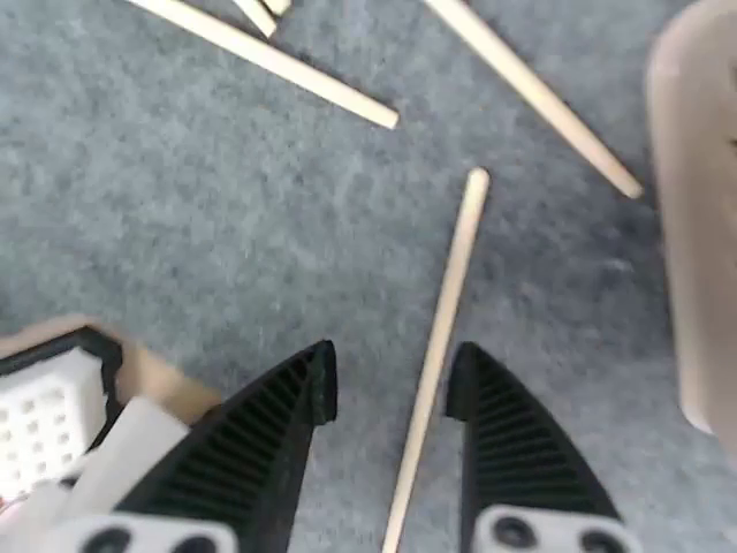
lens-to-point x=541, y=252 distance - 16.7 centimetres
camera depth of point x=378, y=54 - 14.3 centimetres
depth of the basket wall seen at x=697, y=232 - 16.3 centimetres
